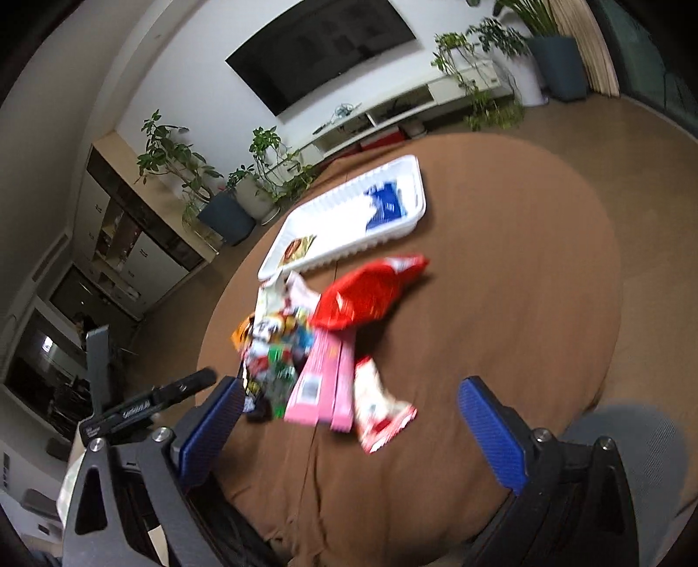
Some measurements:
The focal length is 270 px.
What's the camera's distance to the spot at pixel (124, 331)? about 3.66 m
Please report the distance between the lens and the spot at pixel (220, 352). about 0.43 m
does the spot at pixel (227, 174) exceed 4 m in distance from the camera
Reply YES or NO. NO
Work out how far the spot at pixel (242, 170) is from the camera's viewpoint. about 2.15 m
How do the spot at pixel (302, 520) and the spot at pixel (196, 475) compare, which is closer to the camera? the spot at pixel (196, 475)
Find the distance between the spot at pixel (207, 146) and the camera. about 2.08 m
